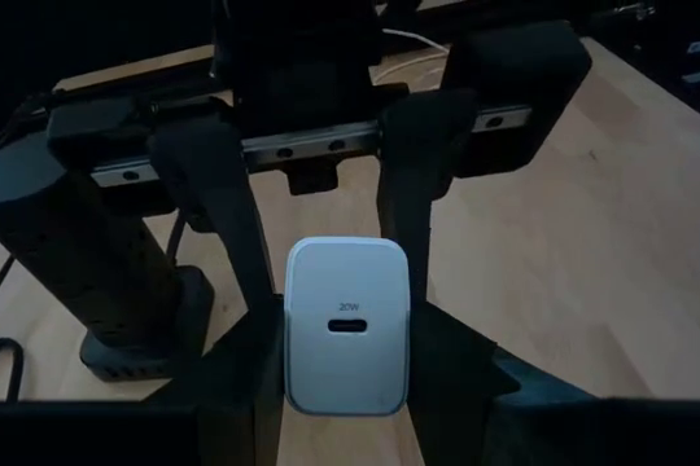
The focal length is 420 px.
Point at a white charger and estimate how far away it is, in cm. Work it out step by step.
Pixel: (348, 272)
Edges: (347, 237), (347, 414)
Size in pixels = 414 - 237 = 177 px
True size ≈ 3.8 cm
Depth = focal length × true size / size in pixels = 420 × 3.8 / 177 = 9.0 cm
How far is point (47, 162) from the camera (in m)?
0.20
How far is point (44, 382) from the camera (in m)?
0.29
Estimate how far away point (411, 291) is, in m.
0.12
